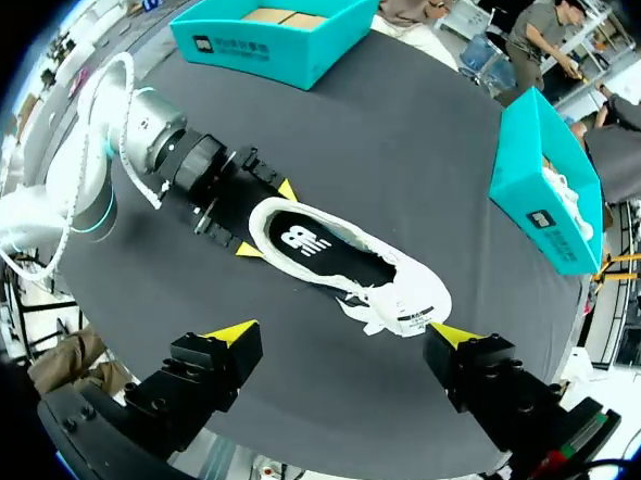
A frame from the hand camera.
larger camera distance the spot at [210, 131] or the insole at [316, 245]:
The spot at [210, 131]
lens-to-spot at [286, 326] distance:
316mm
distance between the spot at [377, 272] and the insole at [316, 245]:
97mm
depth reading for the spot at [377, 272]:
318mm
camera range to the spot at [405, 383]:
312mm
